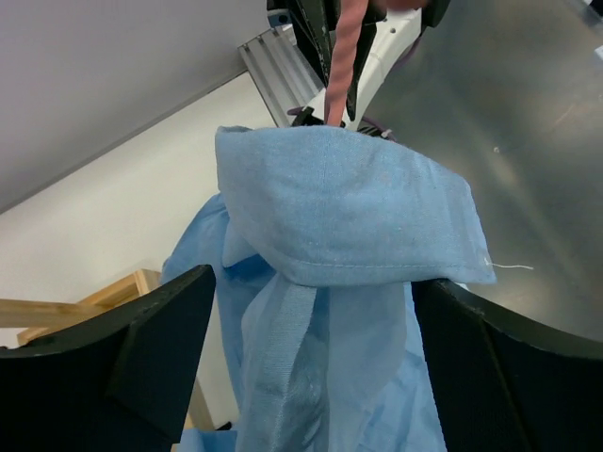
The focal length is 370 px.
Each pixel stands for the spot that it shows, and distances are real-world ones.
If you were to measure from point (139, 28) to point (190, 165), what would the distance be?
0.223 metres

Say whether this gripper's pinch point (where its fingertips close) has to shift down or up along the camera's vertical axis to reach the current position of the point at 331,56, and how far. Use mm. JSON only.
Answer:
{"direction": "up", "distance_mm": 110}

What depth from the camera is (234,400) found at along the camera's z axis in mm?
534

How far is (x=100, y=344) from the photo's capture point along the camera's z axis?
7.2 centimetres

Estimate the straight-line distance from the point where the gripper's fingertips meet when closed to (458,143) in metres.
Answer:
0.484

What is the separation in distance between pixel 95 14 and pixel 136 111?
0.657ft

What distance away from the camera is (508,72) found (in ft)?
1.838

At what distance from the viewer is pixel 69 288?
64.2 centimetres

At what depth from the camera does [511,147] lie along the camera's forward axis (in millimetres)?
532

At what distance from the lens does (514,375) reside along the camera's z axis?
0.065m

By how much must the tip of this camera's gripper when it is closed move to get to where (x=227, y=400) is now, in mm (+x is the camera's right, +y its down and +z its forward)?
(-116, 236, 386)

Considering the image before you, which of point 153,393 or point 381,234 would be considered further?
point 381,234

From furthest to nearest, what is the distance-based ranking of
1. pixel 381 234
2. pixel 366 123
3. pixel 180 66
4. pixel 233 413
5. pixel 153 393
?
pixel 180 66 > pixel 366 123 > pixel 233 413 > pixel 381 234 > pixel 153 393

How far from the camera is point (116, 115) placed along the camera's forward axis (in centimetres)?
68.9

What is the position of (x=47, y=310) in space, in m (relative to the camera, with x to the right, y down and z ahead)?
(-0.343, 0.111, 0.483)

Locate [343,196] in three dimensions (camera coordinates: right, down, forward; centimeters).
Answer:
(1.0, -0.9, 10.4)

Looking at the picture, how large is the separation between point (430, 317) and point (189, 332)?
74mm

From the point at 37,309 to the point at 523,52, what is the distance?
784 millimetres

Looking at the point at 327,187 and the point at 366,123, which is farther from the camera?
the point at 366,123

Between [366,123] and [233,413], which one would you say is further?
[366,123]

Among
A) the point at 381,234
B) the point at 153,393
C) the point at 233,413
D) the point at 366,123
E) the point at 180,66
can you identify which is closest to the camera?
the point at 153,393

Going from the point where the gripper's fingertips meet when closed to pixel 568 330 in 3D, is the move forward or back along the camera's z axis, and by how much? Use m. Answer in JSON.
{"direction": "forward", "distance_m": 0.314}

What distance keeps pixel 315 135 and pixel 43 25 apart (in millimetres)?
598

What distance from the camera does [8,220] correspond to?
0.710 metres

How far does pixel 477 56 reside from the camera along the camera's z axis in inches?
22.73

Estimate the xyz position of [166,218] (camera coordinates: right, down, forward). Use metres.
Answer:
(-0.241, -0.013, 0.632)

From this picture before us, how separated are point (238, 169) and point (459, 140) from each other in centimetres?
51.5
